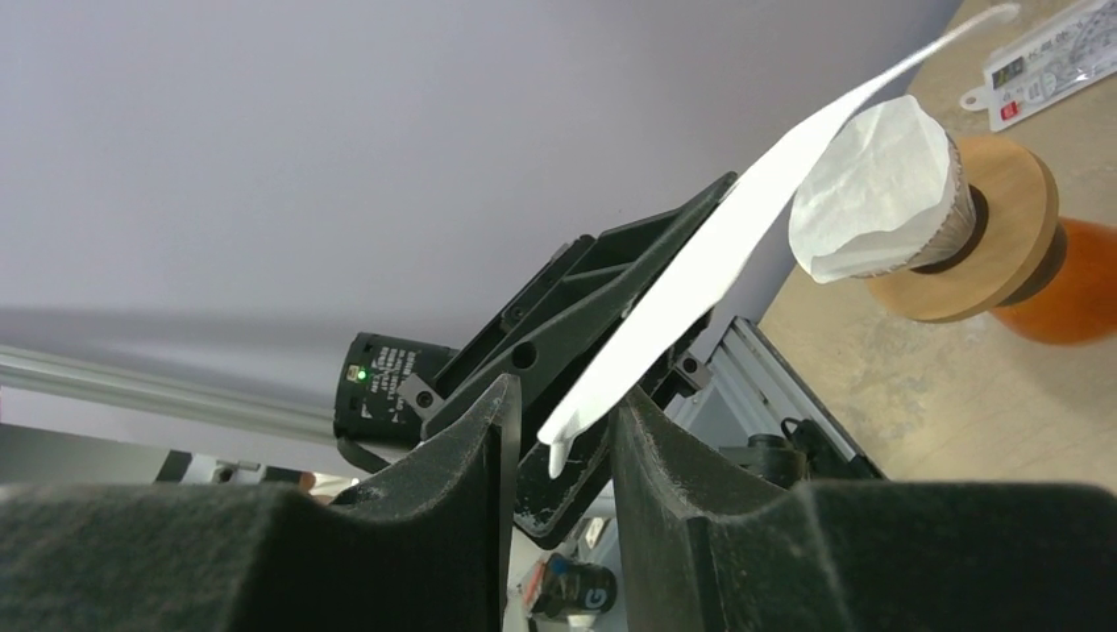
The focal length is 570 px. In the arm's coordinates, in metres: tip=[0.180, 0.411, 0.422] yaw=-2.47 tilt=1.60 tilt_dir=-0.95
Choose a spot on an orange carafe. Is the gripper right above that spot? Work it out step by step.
Orange carafe: at (1068, 315)
Going straight down, the gripper lands: right of the image
Error right in the image ≈ 0.001 m
Error up in the image ≈ 0.172 m
Image right, in the arm's axes = (cos(yaw), sin(yaw)) = (cos(-2.47), sin(-2.47)) = (-0.783, -0.622)
Image up, in the arm's axes = (-sin(yaw), cos(yaw)) = (0.622, -0.783)
Move = error right × image right + error up × image up = 0.001 × (-0.783, -0.622) + 0.172 × (0.622, -0.783) = (0.106, -0.135) m
New position = tip + move = (0.180, 0.411) + (0.106, -0.135) = (0.286, 0.276) m
Length of the move = √(0.106² + (-0.135)²) = 0.172 m
Lined up (within 0.02 m)? 0.172 ≥ 0.02, so no
